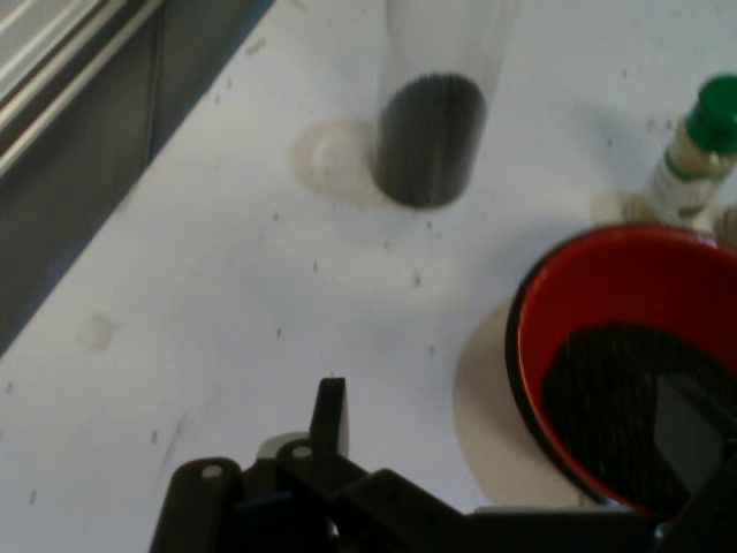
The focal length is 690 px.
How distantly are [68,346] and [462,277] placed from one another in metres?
0.221

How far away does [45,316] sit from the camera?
38.6 centimetres

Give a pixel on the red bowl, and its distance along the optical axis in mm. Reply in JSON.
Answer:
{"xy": [532, 345], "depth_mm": 347}

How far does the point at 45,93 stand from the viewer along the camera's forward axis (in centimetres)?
52.1

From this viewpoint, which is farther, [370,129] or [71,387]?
[370,129]

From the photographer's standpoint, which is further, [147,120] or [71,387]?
[147,120]

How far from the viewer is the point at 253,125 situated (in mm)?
464

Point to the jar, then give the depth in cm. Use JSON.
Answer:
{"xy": [431, 126], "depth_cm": 37.4}

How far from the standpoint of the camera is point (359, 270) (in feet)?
1.338

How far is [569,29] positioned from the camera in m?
0.523

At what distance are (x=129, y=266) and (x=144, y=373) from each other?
69 mm

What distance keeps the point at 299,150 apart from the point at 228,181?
5.1 centimetres

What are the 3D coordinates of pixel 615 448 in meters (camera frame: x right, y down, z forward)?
(0.118, 0.082, 0.336)

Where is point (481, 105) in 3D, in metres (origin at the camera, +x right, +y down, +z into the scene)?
(0.060, -0.092, 0.373)

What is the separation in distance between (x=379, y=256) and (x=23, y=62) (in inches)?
12.06

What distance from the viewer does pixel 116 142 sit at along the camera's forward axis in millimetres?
761

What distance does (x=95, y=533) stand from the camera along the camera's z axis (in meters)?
0.327

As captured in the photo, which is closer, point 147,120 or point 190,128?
point 190,128

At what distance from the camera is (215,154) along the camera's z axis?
0.450 metres
